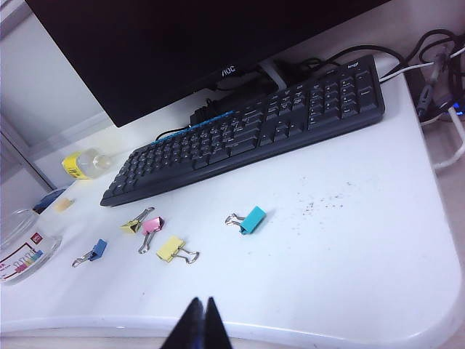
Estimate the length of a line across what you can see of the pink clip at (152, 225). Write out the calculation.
Physical size ≈ 2.6 cm
Edge pixels: (143, 228), (163, 222)
Size in the image = √((163 − 143)² + (228 − 222)²) = 21 px
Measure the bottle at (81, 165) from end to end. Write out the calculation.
Physical size ≈ 10.9 cm
Edge pixels: (64, 170), (110, 159)
Size in the image = √((110 − 64)² + (170 − 159)²) = 47 px
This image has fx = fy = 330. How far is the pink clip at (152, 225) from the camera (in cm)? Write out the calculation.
Depth = focal length × physical size ÷ size in the image = 330 × 2.6 ÷ 21 = 40.9 cm
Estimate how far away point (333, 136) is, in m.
0.368
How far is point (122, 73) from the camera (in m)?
0.546
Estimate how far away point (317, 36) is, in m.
0.533
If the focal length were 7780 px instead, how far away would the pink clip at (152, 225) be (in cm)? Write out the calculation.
Depth = focal length × physical size ÷ size in the image = 7780 × 2.6 ÷ 21 = 963.2 cm
